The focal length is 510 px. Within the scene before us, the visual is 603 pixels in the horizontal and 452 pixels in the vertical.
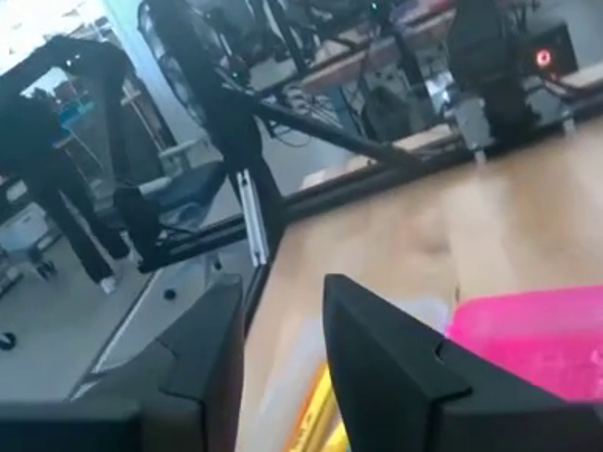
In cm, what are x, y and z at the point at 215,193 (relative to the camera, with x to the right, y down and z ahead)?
(-43.9, -16.4, 247.5)

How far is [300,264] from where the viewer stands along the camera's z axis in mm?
663

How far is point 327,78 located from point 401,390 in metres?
1.960

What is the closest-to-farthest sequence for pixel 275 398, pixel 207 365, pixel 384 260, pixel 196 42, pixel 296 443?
pixel 207 365, pixel 296 443, pixel 275 398, pixel 384 260, pixel 196 42

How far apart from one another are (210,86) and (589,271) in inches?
20.19

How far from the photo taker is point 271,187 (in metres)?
0.781

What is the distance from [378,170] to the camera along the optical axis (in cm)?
75.9

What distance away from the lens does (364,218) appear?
697 mm

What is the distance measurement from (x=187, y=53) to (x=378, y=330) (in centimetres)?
67.7

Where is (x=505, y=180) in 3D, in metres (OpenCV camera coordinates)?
(0.237, -0.053, 0.614)

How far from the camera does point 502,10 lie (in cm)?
62.0

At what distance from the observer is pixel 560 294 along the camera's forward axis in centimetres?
42.0

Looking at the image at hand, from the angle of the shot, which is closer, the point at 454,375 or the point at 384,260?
the point at 454,375

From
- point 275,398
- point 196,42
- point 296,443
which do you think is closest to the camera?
point 296,443

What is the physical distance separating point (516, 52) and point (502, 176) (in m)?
0.159

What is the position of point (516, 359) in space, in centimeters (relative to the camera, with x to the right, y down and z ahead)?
(15.6, 9.8, 38.6)

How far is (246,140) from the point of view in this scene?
746 mm

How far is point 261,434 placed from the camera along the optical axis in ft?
1.395

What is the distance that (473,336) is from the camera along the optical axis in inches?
16.59

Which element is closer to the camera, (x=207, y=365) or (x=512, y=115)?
(x=207, y=365)

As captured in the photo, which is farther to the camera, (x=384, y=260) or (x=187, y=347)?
(x=384, y=260)

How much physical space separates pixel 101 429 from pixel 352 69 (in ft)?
6.577

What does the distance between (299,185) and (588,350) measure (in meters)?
0.526
